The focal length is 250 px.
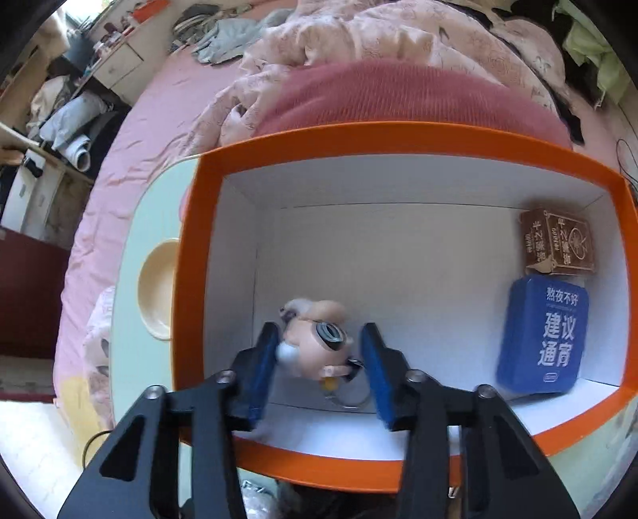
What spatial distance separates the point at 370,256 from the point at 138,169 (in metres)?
0.716

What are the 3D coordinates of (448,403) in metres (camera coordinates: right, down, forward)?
(0.041, 0.042, 0.061)

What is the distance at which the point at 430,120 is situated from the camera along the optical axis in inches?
5.40

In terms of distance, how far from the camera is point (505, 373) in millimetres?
93

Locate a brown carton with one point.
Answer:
[558, 244]

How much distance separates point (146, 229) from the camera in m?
0.181

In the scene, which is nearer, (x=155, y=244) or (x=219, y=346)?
(x=219, y=346)

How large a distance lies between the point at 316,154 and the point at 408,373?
0.299 ft

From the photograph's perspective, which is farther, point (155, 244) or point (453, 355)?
point (155, 244)

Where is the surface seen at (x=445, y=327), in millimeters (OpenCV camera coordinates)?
(67, 31, 114)

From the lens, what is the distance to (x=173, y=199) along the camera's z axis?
0.590ft

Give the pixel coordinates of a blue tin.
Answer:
(544, 333)

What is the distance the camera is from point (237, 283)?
122mm

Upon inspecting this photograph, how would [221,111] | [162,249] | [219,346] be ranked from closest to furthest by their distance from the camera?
[219,346] < [162,249] < [221,111]

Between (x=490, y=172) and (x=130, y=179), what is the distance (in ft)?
2.549

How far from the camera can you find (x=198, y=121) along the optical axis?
359mm

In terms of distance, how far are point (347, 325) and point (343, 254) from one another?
38mm

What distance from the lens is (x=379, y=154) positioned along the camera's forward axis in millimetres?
92

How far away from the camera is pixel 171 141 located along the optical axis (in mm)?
500

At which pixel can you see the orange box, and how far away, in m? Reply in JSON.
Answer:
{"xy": [399, 138], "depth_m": 0.082}
